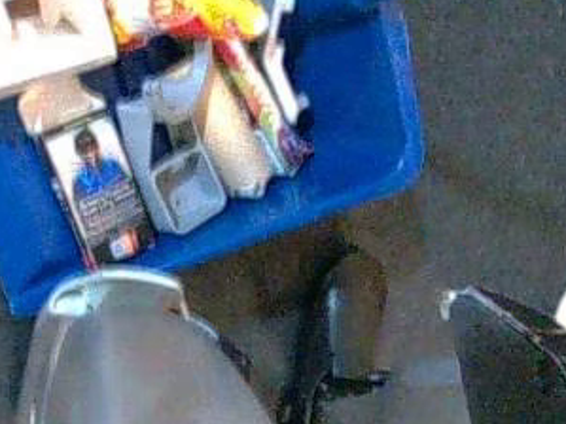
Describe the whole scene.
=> A blue bin filled with assorted items, including a box with a picture of a person on it, a grey plastic piece and some colorful packaging, sits on a dark grey-brown surface. Shiny grey and black parts stick up along the bottom of the blurry image.
Is the spot at (224,284) or is the spot at (383,108) the farther one from the camera?
=> spot at (224,284)
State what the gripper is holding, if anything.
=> Nothing that can be clearly seen.
Compute the depth of the spot located at (364,103) in camera coordinates. Give it in m. Round it. Digits only.
=> 0.55
How far are the spot at (224,284) and the spot located at (364,103) from each other? Give it in m. Round it. Digits only.
=> 0.23
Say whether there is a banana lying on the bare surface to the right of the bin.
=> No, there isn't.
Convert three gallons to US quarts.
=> Three US gallons equal 12 US quarts.
How far off is the spot at (116,146) from whoever took this picture? Give it in m. Round it. Digits only.
=> 0.54
